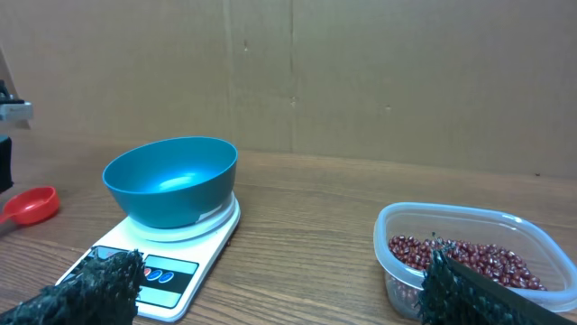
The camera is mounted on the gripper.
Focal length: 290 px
### Is 0.37 meters more than the distance from the fingertips to the white scale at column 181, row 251? Yes or no?
yes

### Does the blue bowl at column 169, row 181 appear on the left or right relative to the tool tip? Use a full sentence.
The lateral correction needed for the blue bowl is to the left.

